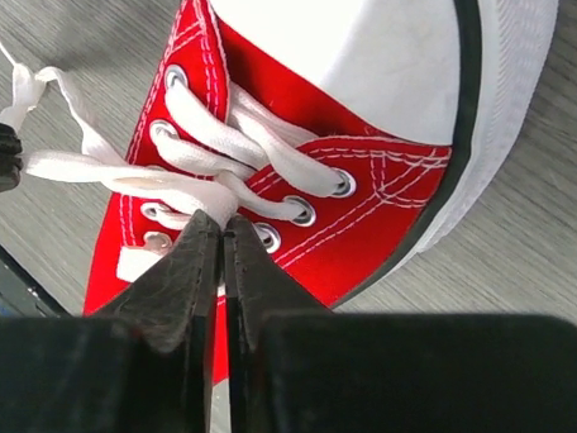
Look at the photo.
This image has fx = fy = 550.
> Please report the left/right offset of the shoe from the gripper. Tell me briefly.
About 0.027 meters right, I think.
